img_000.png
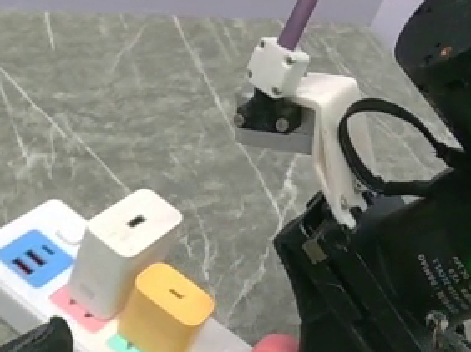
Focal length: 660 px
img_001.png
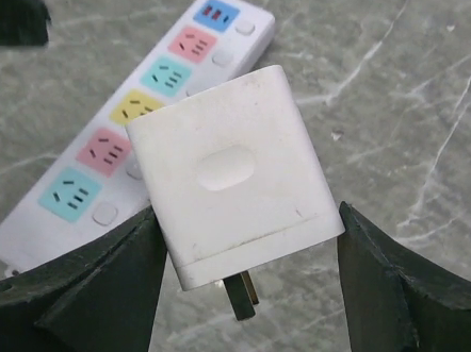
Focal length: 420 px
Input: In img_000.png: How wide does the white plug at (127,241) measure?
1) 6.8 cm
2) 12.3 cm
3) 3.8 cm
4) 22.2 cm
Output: 3
